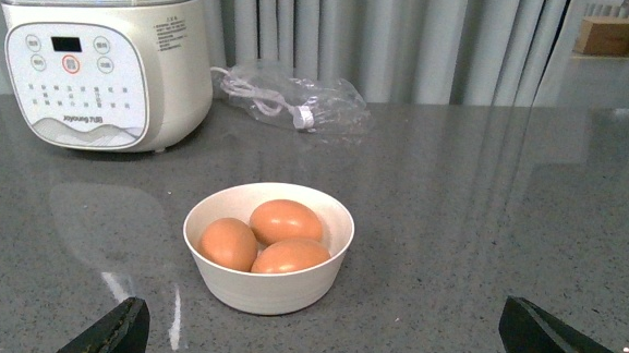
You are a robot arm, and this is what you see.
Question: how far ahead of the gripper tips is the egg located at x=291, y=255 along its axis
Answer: 15.0 cm

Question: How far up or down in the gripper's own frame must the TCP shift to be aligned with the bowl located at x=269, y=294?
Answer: 10.9 cm down

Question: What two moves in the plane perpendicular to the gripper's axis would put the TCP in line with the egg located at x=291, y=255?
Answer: 0.2 cm left, then 9.3 cm down

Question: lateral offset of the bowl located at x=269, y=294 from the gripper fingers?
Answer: 1.5 cm left

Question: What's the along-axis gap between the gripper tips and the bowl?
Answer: 13.2 cm

